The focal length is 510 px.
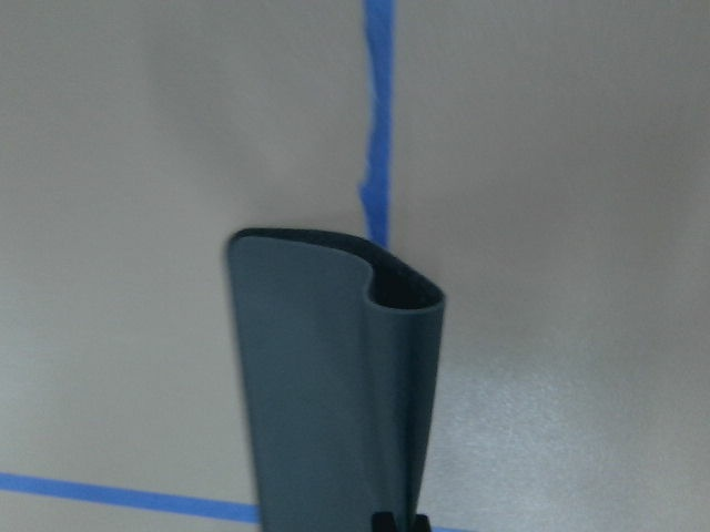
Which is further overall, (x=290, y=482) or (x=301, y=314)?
(x=290, y=482)

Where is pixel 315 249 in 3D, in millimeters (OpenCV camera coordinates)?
(-15, -5, 189)

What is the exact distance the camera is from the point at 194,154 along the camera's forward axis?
189 millimetres

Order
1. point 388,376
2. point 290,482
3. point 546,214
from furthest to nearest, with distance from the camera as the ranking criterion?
point 290,482 > point 546,214 > point 388,376

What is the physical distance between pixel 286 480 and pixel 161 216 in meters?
0.126

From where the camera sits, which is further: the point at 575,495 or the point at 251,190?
the point at 575,495

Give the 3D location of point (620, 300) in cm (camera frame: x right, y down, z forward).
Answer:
(9.5, 1.3, 18.3)

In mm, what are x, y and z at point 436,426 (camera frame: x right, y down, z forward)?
(34, 67, 213)

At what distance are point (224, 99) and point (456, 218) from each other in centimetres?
9.2

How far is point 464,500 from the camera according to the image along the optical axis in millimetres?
222

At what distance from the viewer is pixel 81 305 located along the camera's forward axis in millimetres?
219

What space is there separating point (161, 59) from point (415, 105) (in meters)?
0.091

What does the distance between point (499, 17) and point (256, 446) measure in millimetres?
192

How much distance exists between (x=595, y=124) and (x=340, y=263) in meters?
0.097

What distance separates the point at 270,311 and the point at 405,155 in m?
0.080

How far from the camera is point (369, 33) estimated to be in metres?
0.167

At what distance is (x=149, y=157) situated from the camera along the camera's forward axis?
0.193 m

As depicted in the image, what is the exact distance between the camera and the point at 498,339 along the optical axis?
19.5cm

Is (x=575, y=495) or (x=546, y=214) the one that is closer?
(x=546, y=214)

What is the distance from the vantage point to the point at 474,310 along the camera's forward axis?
0.632ft

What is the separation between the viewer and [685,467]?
19.9cm

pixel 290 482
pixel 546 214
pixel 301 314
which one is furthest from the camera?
pixel 290 482

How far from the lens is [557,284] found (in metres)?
0.184
